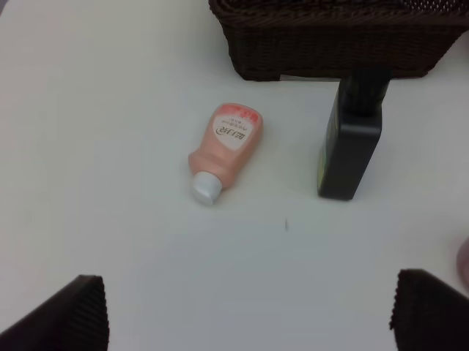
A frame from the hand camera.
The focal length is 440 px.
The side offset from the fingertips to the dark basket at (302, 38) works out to 6.6 cm to the right.
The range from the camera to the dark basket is 46.8 cm.
